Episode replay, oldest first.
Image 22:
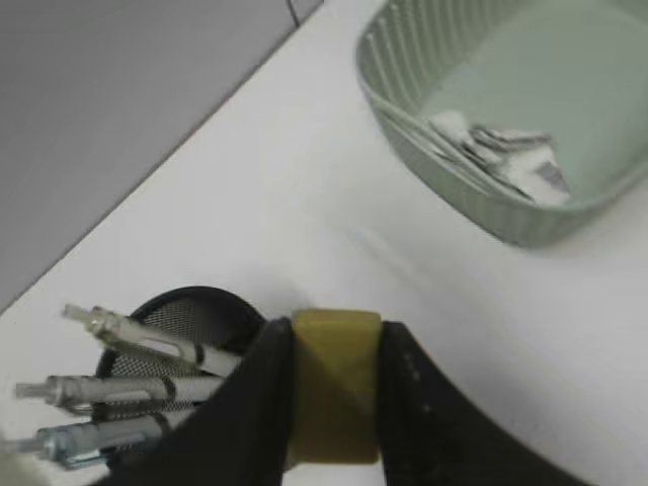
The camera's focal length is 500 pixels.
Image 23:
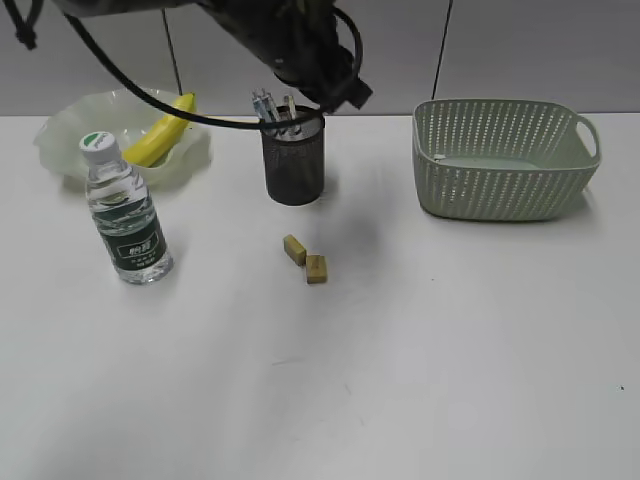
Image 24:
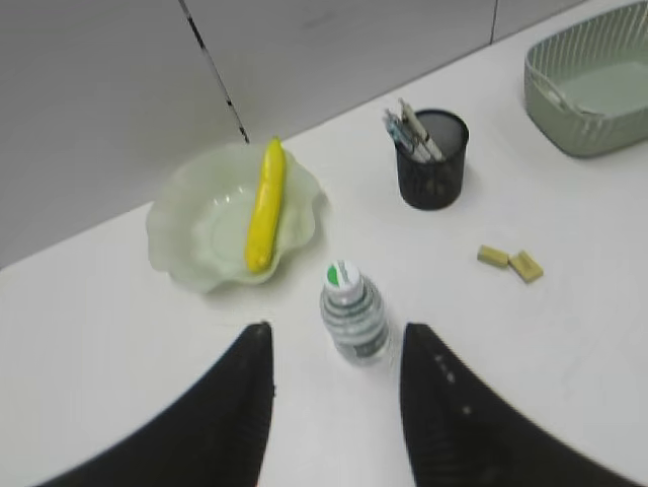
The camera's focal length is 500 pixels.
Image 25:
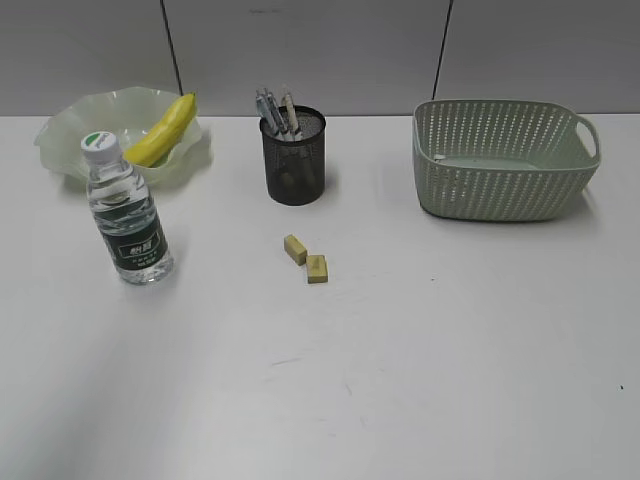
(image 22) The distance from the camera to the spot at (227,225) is 0.34 m.
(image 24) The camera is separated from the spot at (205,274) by 0.60 m.
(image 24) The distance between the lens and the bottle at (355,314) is 0.42 m.
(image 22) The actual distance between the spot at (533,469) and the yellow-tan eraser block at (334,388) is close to 0.05 m.
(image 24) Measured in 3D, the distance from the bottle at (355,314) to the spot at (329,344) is 0.14 m.
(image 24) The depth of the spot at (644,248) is 0.54 m.
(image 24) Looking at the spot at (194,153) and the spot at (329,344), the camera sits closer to the spot at (329,344).
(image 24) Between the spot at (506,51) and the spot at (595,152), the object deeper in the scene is the spot at (506,51).
